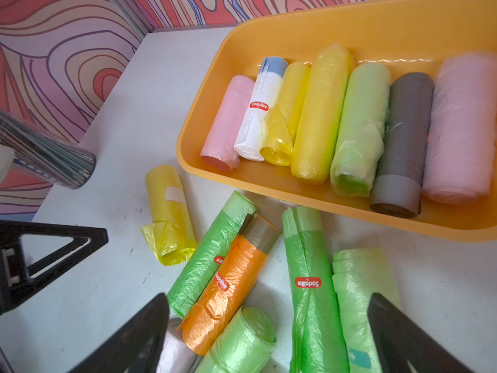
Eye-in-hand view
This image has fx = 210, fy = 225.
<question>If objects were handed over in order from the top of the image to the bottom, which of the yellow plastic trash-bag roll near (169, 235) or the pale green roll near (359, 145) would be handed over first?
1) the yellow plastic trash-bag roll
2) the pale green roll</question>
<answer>2)</answer>
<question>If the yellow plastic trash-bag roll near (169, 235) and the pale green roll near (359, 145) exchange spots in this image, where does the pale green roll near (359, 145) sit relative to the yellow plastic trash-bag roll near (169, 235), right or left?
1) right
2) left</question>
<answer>2)</answer>
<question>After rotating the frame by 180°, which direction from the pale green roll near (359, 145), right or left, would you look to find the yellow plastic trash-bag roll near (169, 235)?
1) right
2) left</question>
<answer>1)</answer>
